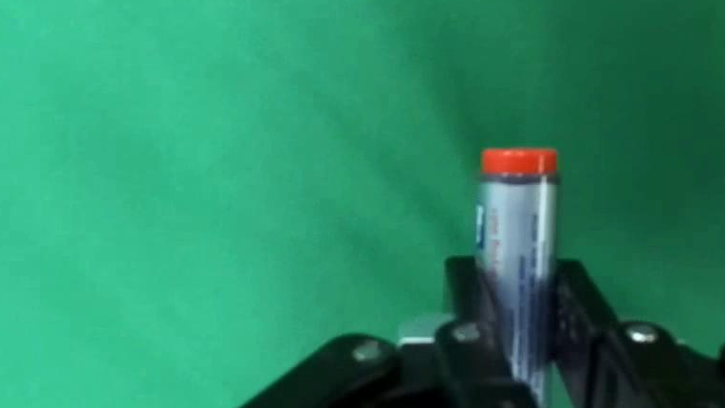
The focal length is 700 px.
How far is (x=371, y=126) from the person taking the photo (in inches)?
7.54

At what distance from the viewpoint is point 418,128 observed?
19.1 centimetres

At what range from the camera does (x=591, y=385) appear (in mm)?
135

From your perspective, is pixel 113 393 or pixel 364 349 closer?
pixel 364 349

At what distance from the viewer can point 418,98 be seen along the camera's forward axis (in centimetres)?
19.0

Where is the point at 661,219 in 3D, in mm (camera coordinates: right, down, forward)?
(83, 4, 190)

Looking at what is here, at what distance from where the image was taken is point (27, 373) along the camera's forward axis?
207 millimetres

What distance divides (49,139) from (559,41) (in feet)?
0.47

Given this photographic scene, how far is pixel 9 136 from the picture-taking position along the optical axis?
0.20 meters

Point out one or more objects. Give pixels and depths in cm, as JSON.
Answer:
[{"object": "red marker", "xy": [519, 213], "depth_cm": 15.5}]

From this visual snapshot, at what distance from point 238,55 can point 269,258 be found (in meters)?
0.06

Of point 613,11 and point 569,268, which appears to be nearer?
point 569,268

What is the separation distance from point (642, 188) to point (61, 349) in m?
0.17

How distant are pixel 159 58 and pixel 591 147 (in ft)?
0.39

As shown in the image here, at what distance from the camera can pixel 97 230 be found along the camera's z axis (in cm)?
20.0

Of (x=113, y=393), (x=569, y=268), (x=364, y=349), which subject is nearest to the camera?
(x=364, y=349)

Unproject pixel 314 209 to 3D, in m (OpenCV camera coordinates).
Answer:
(-0.013, 0.002, 0.195)

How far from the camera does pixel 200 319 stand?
202mm
